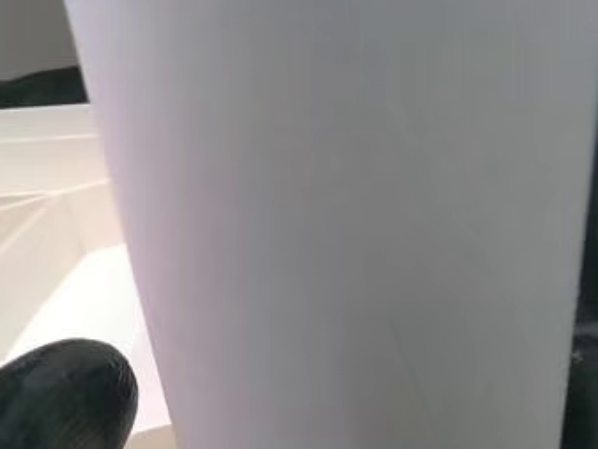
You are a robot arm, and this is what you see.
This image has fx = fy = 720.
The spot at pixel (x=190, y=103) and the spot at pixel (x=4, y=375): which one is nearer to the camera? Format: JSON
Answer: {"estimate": "spot at pixel (x=190, y=103)"}
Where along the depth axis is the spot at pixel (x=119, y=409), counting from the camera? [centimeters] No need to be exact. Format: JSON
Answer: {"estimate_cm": 9}
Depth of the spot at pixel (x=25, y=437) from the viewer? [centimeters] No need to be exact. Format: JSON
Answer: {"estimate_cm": 7}
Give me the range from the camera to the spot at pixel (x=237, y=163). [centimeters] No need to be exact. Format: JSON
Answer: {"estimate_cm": 5}
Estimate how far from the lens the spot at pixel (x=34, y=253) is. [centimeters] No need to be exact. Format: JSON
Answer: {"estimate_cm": 28}
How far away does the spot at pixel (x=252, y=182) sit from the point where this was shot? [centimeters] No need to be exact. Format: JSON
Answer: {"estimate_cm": 5}
